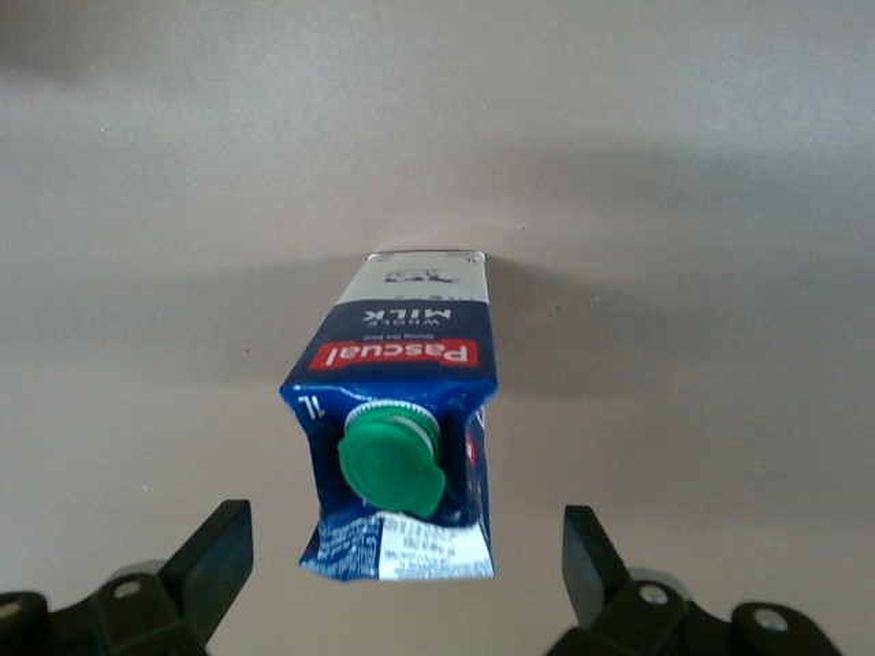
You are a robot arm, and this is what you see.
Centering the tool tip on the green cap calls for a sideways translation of 0.5 centimeters left.
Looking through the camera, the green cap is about 15.7 centimeters away.
